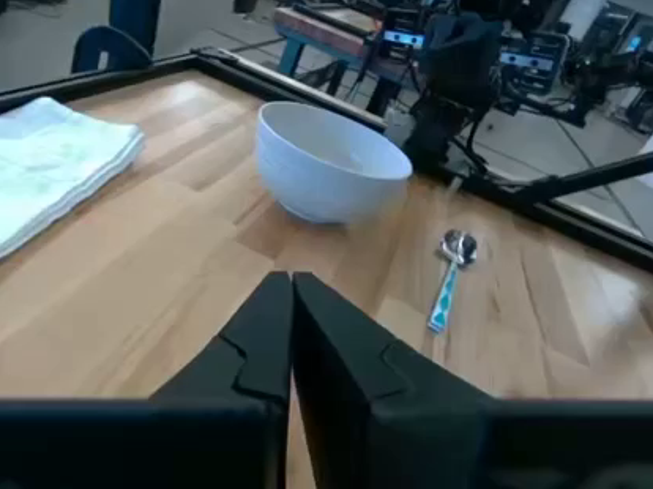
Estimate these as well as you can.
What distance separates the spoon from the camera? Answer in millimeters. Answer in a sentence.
The camera is separated from the spoon by 513 mm.
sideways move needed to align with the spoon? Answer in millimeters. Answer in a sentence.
Relative to the jaws, the side-to-side position of the spoon is 195 mm to the right.
